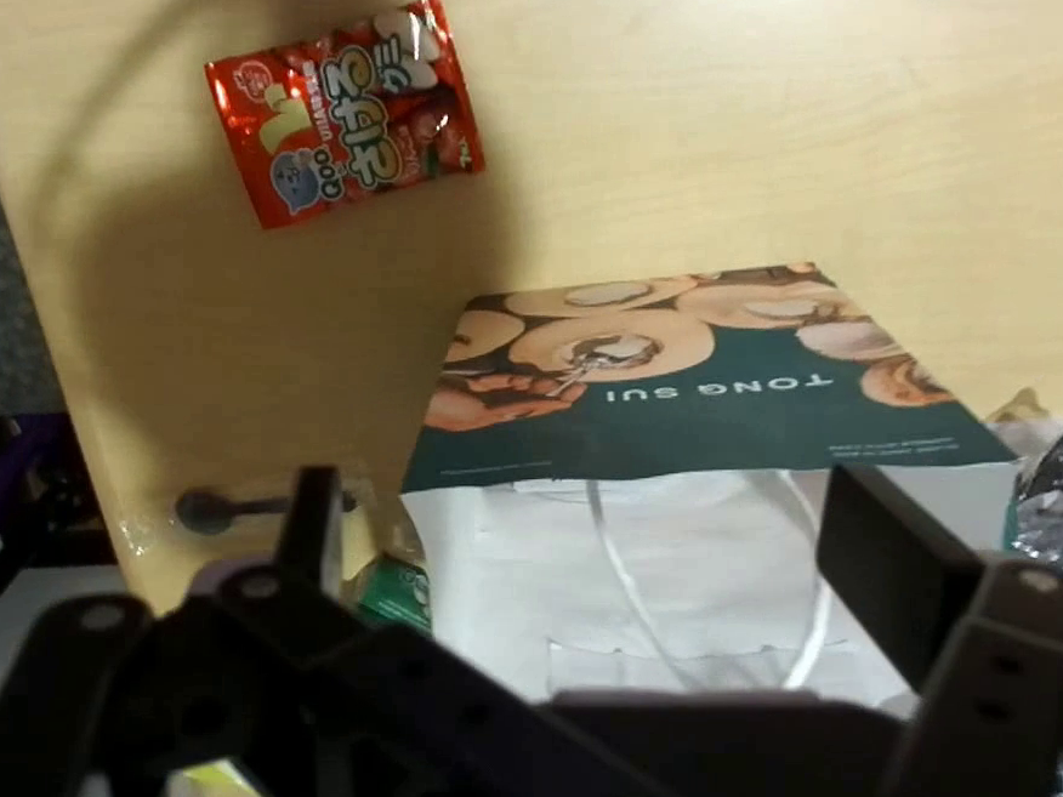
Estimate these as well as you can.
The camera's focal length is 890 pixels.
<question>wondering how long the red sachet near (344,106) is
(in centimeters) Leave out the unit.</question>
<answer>14.5</answer>
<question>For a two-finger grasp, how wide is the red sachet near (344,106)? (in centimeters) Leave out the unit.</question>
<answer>9.0</answer>
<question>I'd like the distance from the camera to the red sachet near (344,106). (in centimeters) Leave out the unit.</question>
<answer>51.2</answer>
